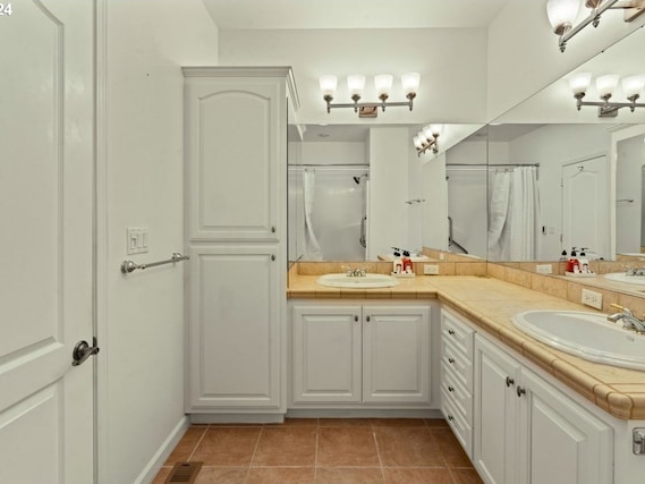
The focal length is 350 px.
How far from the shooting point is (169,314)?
190 cm

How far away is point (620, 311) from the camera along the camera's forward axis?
141 centimetres

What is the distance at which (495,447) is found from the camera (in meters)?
1.44

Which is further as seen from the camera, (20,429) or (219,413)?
(219,413)

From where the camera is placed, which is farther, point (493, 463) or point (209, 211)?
point (209, 211)

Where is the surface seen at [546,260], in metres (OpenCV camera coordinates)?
(1.31, 0.11, 2.05)

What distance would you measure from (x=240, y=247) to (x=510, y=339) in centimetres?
148

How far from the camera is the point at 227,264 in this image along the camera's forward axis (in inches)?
82.8

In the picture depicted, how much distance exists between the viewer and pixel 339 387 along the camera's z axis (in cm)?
218

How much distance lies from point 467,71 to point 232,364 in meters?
2.72

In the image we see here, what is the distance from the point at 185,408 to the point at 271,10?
2716mm

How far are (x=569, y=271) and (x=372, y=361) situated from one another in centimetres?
120

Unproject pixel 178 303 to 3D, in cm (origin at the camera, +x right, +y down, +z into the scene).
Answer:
(-83, 35, 201)

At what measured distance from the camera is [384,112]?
9.01ft

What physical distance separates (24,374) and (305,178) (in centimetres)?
210

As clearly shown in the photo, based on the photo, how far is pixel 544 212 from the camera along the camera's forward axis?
81.5 inches

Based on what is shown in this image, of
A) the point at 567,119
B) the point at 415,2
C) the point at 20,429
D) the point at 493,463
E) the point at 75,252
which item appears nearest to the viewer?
the point at 20,429

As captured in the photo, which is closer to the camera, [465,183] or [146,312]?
[146,312]

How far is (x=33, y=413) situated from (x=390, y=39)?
2.98 metres

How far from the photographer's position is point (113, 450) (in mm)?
1413

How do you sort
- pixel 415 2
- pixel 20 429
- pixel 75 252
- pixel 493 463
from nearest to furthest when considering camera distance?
pixel 20 429 < pixel 75 252 < pixel 493 463 < pixel 415 2

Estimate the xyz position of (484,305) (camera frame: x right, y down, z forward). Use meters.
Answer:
(0.81, 0.32, 1.74)

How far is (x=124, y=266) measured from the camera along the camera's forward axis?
144cm
